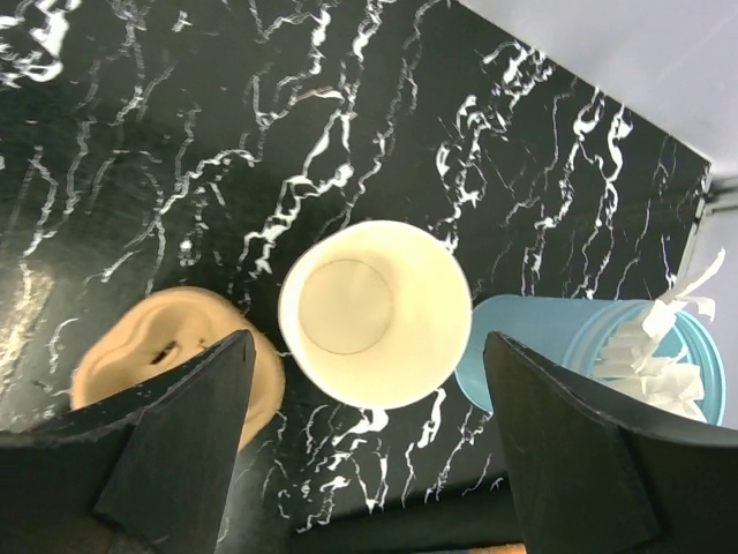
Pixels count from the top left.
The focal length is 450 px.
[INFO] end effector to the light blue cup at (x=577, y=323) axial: 7 cm
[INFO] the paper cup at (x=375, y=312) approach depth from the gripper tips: 9 cm
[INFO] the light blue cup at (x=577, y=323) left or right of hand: right
